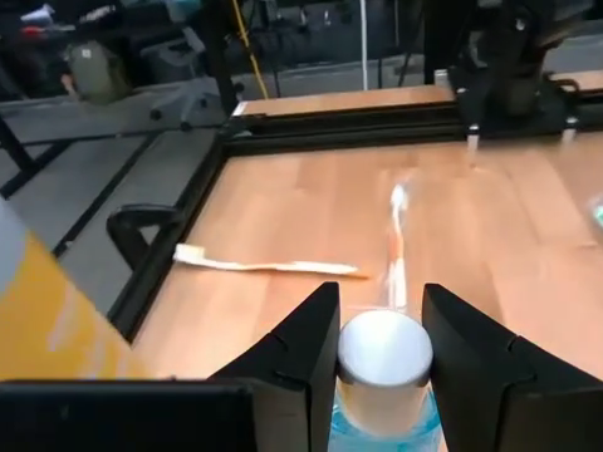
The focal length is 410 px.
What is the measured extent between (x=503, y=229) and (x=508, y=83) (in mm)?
183

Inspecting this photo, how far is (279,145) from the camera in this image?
0.53m

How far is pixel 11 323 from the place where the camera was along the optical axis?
11.8cm

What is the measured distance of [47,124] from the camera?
3.23 m

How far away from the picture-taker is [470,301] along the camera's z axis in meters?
0.30

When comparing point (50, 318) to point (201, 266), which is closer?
point (50, 318)

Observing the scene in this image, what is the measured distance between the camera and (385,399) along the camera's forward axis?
0.09m

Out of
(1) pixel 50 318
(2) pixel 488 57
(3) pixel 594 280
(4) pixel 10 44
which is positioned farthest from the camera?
(4) pixel 10 44

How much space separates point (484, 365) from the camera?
63mm

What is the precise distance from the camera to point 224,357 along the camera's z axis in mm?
310

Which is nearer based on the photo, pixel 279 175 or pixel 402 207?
pixel 402 207

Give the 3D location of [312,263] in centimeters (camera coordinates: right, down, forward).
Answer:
(1.0, 3.3, 36.2)

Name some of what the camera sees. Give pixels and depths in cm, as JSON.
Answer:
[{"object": "white cap", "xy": [382, 348], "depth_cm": 9.3}]

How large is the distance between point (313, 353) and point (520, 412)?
0.03m

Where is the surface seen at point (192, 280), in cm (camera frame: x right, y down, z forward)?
(-9.8, 5.0, 38.1)

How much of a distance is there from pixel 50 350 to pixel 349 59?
3.35 m

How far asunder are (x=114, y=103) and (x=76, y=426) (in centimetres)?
372.7

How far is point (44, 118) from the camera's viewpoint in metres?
3.35
